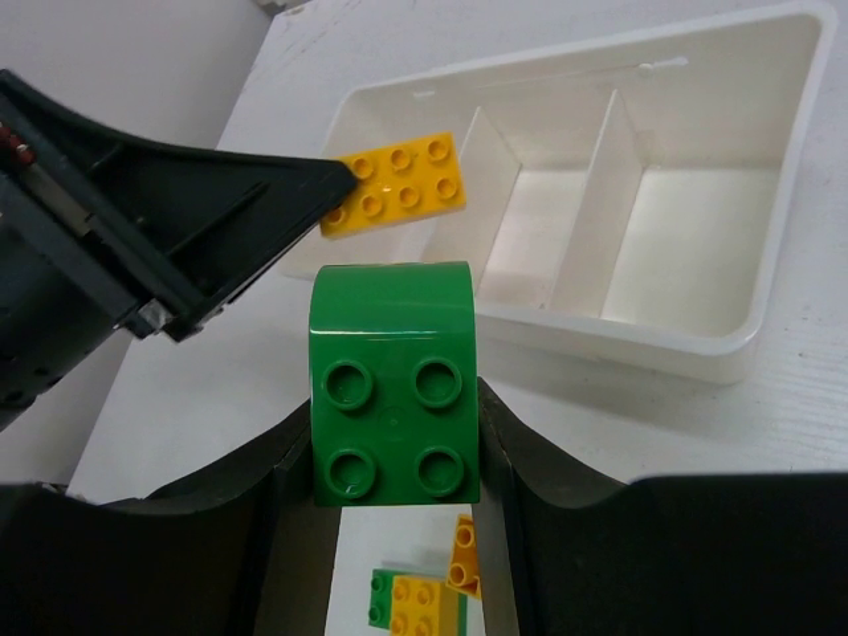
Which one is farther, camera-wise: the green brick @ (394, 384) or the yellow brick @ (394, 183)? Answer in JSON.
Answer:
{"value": "yellow brick"}
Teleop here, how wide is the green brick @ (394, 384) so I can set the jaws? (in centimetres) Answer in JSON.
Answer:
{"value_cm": 3.1}
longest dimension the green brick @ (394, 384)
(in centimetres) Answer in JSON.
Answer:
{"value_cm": 4.6}
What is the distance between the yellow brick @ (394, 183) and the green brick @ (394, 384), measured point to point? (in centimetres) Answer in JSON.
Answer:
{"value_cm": 13.9}
